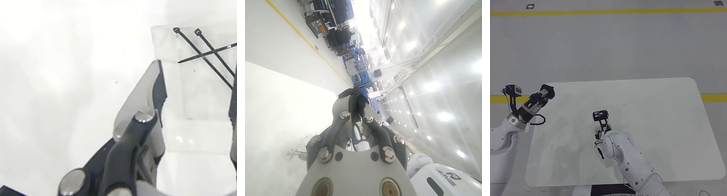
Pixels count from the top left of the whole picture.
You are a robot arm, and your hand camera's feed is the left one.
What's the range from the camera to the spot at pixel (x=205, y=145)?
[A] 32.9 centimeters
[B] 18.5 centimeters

[B]

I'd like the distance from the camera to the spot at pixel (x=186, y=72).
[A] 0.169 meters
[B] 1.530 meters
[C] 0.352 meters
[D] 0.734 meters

[A]

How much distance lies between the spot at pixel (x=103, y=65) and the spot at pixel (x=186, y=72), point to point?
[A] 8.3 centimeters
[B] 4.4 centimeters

[A]

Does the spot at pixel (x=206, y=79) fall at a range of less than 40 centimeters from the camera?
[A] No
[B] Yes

[B]

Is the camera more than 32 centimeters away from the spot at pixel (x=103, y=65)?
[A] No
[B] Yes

[A]

